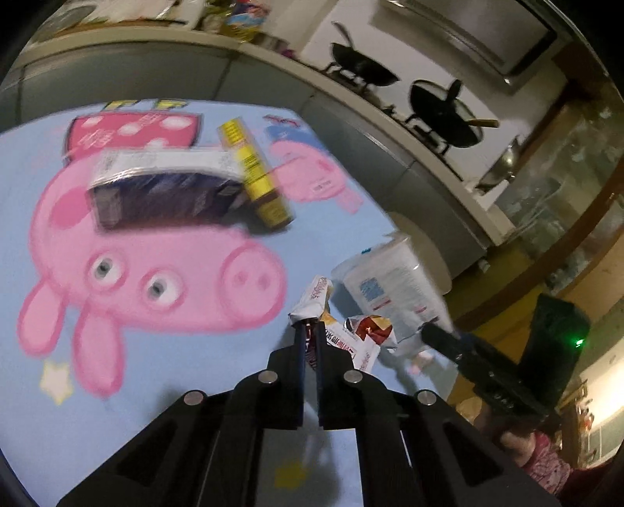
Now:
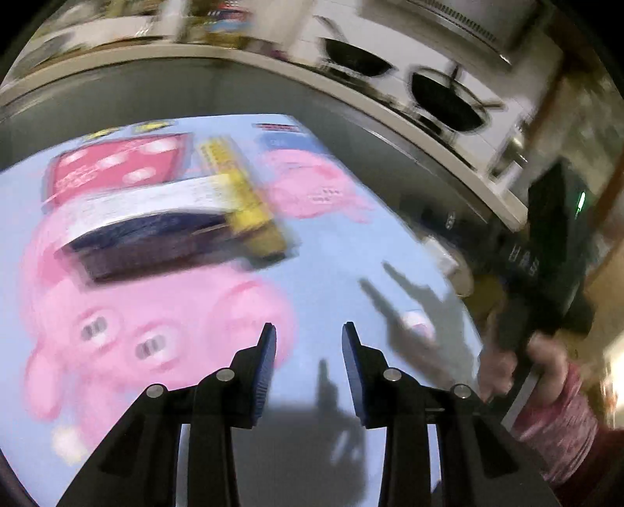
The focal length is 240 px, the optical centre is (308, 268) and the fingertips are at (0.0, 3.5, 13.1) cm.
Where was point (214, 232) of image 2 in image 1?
[225, 196]
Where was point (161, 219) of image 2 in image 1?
[181, 178]
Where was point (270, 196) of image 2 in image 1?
[274, 177]
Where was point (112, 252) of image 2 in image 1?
[130, 202]
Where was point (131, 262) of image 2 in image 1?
[145, 213]
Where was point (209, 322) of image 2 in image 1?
[213, 275]
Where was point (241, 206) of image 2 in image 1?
[255, 175]
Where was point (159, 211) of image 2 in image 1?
[181, 169]
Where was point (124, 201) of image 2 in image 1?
[146, 159]
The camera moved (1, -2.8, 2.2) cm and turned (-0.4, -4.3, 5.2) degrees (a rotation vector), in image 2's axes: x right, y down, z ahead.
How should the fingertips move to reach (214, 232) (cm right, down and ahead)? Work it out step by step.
In image 1: (225, 196)
Lens distortion: too large to triangulate
Estimated depth ≈ 16.2 cm
Right of the camera ≈ -6.8 cm
Down from the camera ≈ -2.6 cm
From the fingertips = (right, down, depth) − fingertips = (-6.8, -2.6, 16.2) − (0.0, 3.5, 13.1) = (-6.8, -6.1, 3.1) cm
Between the fingers? no
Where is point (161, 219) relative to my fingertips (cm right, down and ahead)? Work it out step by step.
In image 1: (181, 178)
Lens distortion: noticeable, but triangulation still works here
With the camera's turn undone = (181, 178) rotated by (0.4, 4.3, -5.2) degrees = (196, 190)
Disparity in x = 196 − 161 = 35 px
Pixels from centre = 196 − 308 = -112 px
Depth = (focal length × move right − pixels from centre × move ahead) ÷ disparity = (240 × 1 − (-112) × 2.2) ÷ 35 = (240 − (-246.4)) ÷ 35 = 486.4 ÷ 35 = 13.9 cm
Right of the camera ≈ -10.0 cm
Down from the camera ≈ -3.3 cm
From the fingertips = (right, down, depth) − fingertips = (-10.0, -3.3, 13.9) − (0.0, 3.5, 13.1) = (-10.0, -6.8, 0.8) cm
Between the fingers? no
